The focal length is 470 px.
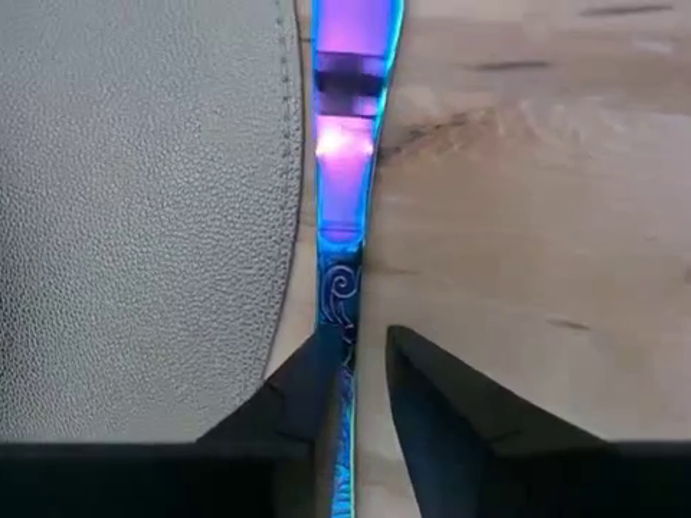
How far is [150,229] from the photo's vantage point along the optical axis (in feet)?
0.38

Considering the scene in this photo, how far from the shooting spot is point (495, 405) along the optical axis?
68 millimetres

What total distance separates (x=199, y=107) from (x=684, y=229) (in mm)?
108

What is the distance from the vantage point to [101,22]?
0.353 ft

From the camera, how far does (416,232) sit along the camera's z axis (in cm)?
10.6

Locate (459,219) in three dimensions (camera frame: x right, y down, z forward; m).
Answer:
(0.025, -0.009, 0.104)

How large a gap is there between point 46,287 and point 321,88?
91 millimetres

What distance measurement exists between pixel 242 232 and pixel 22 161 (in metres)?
0.06

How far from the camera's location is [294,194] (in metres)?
0.11

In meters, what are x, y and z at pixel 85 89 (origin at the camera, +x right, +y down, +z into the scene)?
(-0.064, -0.042, 0.111)

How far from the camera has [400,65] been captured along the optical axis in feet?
0.33

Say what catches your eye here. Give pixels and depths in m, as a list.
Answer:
- blue knife [344, 158]: 0.105 m

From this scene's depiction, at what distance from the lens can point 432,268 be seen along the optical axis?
0.11 m

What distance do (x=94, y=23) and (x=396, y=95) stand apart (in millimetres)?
75

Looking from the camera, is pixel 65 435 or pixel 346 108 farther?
pixel 65 435

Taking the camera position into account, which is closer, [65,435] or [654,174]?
[654,174]

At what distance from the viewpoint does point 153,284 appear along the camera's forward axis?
11.7 centimetres
